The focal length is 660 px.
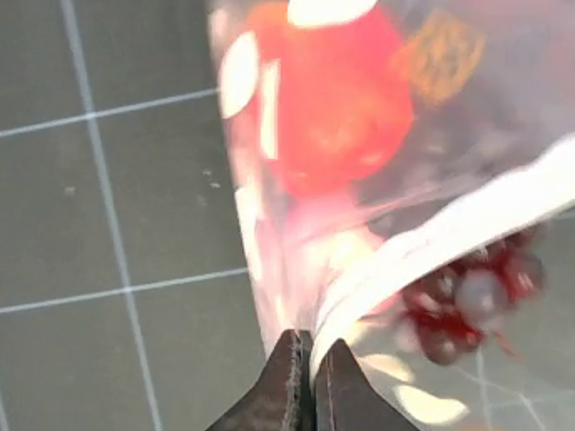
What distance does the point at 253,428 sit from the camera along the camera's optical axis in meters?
0.089

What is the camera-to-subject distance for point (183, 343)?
1.356 ft

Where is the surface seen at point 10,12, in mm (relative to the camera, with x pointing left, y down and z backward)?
(165, -121, -414)

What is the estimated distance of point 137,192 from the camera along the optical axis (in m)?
0.410

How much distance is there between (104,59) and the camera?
1.337 feet

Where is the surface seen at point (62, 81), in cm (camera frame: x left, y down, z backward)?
(13.5, -8.0, -41.2)

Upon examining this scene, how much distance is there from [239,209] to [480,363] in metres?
0.171

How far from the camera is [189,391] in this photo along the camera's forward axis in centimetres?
41.5

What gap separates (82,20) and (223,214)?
14.2 centimetres

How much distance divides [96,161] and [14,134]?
54 mm

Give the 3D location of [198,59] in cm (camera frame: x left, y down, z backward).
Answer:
(5.2, -9.1, -39.9)

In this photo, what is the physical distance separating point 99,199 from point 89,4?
116 millimetres

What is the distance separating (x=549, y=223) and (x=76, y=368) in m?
0.308

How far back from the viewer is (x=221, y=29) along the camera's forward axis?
392 mm

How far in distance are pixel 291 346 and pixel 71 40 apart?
331 mm

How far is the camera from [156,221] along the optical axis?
0.410m

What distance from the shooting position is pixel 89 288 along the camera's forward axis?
0.419 m

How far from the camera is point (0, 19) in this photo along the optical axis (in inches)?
16.34
